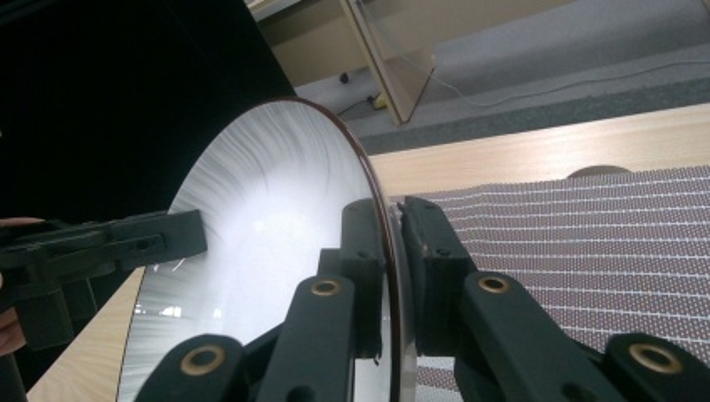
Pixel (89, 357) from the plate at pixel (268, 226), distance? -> 0.374m
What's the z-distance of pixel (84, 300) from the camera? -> 0.193m
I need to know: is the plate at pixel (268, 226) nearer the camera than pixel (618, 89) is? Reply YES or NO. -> YES
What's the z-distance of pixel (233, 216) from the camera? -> 0.196m
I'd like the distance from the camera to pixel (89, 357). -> 0.408m
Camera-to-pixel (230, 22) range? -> 1.277m
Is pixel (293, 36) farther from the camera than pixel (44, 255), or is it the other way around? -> pixel (293, 36)
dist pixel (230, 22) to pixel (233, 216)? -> 1.309m
